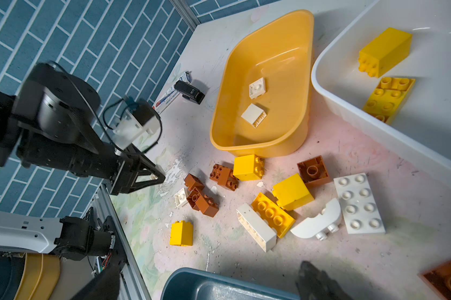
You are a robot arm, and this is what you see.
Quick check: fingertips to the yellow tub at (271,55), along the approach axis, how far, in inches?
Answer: Still 15.0 inches.
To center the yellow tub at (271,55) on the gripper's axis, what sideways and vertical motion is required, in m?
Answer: It's 0.146 metres to the right and 0.115 metres up in the gripper's frame.
